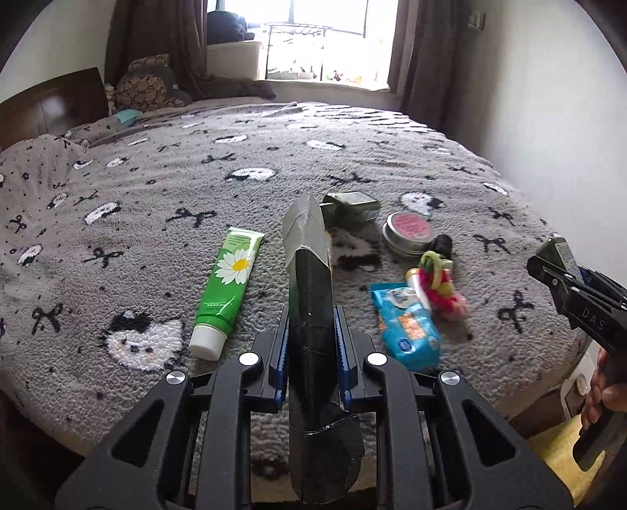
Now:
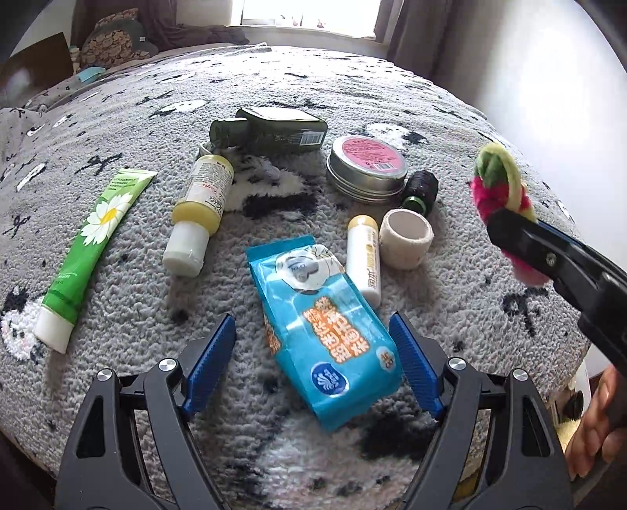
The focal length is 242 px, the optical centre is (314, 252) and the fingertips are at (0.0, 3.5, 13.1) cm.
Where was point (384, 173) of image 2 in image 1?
[420, 240]
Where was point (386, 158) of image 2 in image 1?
[420, 228]
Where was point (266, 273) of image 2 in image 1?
[382, 296]
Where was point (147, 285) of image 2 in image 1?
[286, 310]
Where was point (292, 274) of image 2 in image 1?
[394, 299]
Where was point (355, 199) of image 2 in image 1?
[403, 257]
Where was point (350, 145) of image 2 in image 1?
[398, 220]
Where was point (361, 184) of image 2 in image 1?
[407, 247]
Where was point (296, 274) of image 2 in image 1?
[397, 299]
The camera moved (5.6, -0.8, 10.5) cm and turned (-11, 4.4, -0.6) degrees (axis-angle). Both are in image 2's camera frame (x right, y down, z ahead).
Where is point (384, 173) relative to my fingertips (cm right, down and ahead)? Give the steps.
Match in image 1: (420, 240)
Lens distortion: too large to triangulate
Depth ≈ 16.6 cm
Right of the camera ≈ 5.2 cm
Down from the camera ≈ -5.8 cm
From the fingertips = (right, down, depth) - fingertips = (5.2, -5.8, 16.6) - (0.0, 3.5, 13.1) = (5.2, -9.3, 3.5) cm
If I closed now, would that point be between the fingertips? no
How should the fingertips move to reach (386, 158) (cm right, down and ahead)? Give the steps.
Match in image 1: (420, 228)
Lens distortion: too large to triangulate
Depth ≈ 18.0 cm
Right of the camera ≈ 5.8 cm
Down from the camera ≈ -7.6 cm
From the fingertips = (right, down, depth) - fingertips = (5.8, -7.6, 18.0) - (0.0, 3.5, 13.1) = (5.8, -11.1, 4.9) cm
If I closed now, would that point be between the fingertips? no
